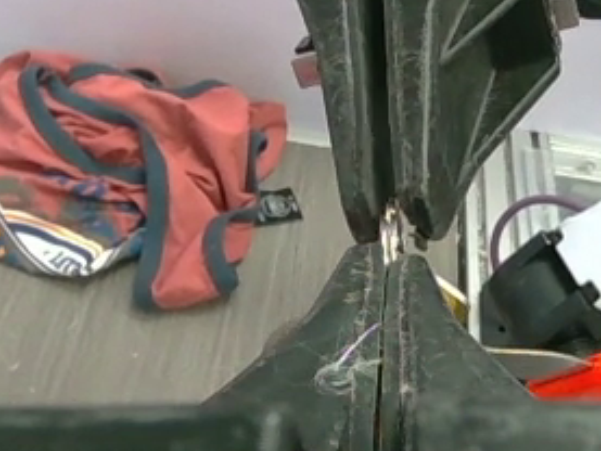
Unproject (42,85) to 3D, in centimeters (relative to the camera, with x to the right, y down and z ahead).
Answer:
(-21.2, -11.7, 72.1)

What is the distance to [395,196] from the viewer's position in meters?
0.156

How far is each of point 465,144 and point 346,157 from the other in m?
0.031

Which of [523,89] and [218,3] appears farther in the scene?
[218,3]

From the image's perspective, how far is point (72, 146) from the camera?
2.295 feet

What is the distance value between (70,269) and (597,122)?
52.6cm

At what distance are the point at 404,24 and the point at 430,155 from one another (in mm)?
27

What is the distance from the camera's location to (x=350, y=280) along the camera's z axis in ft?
0.412

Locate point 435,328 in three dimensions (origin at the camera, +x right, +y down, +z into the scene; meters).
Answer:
(0.017, 0.013, 0.104)

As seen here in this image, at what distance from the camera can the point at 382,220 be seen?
15.7cm

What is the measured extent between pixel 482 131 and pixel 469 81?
1.2 cm

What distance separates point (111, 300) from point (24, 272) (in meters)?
0.071

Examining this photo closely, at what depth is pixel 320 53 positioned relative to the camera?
168mm

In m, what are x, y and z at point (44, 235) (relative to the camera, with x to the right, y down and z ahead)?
(-0.195, 0.006, 0.679)

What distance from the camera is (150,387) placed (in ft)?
2.042

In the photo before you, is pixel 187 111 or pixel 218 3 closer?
pixel 187 111

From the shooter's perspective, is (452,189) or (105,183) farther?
(105,183)

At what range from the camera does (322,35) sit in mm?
168

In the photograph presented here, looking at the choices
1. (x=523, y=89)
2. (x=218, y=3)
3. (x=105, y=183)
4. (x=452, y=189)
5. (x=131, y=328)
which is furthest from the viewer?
(x=218, y=3)

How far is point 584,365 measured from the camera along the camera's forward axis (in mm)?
526

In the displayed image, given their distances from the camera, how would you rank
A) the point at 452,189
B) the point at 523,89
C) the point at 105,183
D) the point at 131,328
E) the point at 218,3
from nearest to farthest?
the point at 452,189 < the point at 523,89 < the point at 131,328 < the point at 105,183 < the point at 218,3

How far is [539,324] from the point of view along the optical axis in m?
0.535
